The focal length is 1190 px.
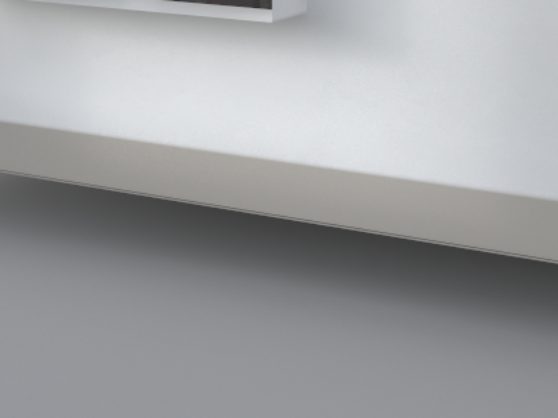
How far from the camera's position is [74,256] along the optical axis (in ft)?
19.2

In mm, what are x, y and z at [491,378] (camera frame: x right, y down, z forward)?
(806, 640, 4545)

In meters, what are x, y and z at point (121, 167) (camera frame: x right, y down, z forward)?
(-0.71, -0.19, 5.51)

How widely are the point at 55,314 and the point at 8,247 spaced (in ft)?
3.03

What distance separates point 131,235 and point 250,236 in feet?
1.96

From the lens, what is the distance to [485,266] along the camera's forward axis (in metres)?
5.67

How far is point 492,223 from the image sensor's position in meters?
4.71

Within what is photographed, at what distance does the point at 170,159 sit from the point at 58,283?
763mm

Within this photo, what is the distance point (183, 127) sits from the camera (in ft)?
17.3

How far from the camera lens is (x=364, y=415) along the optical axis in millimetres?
4280

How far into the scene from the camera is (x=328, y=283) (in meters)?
5.48

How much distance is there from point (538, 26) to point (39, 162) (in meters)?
2.52

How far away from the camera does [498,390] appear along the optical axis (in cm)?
445

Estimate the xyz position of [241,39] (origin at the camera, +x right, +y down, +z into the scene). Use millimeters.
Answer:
(-156, -713, 5021)

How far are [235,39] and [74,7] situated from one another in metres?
0.83

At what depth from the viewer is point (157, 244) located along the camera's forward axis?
5995mm

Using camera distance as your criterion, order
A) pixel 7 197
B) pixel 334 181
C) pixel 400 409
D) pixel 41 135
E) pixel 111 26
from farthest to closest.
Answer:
pixel 7 197 → pixel 41 135 → pixel 111 26 → pixel 334 181 → pixel 400 409

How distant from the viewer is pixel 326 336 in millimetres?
4930

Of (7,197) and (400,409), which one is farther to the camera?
(7,197)

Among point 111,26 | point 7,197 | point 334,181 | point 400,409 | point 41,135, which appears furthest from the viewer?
point 7,197

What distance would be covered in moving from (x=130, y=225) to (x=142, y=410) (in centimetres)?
205
